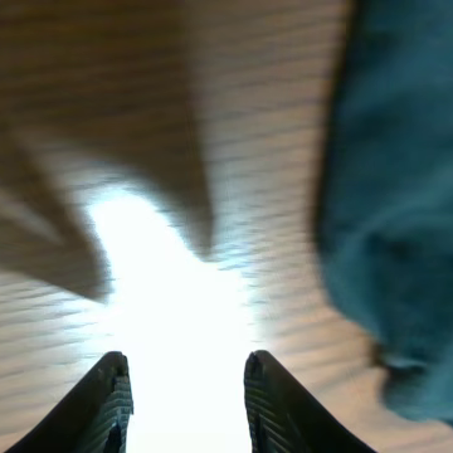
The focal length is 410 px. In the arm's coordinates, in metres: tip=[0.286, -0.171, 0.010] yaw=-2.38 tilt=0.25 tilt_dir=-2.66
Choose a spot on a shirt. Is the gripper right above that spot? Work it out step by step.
Shirt: at (448, 200)
Where the gripper would land: (166, 311)
Error right in the image ≈ 0.074 m
Error up in the image ≈ 0.030 m
Image right, in the arm's axes = (cos(yaw), sin(yaw)) = (cos(-2.38), sin(-2.38)) = (-0.724, -0.690)
Image up, in the arm's axes = (-sin(yaw), cos(yaw)) = (0.690, -0.724)
Move = error right × image right + error up × image up = 0.074 × (-0.724, -0.690) + 0.030 × (0.690, -0.724) = (-0.033, -0.073) m
New position = tip + move = (0.286, -0.171) + (-0.033, -0.073) = (0.253, -0.244) m
Distance to move = √((-0.033)² + (-0.073)²) = 0.080 m
Lined up (within 0.02 m)? 0.080 ≥ 0.02, so no
